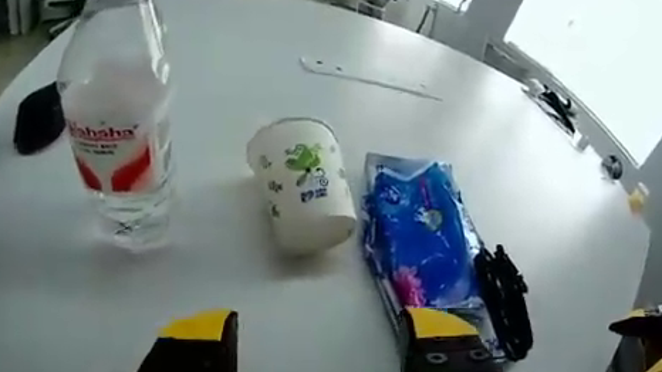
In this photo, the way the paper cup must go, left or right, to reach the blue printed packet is right.
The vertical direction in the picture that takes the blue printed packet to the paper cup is up.
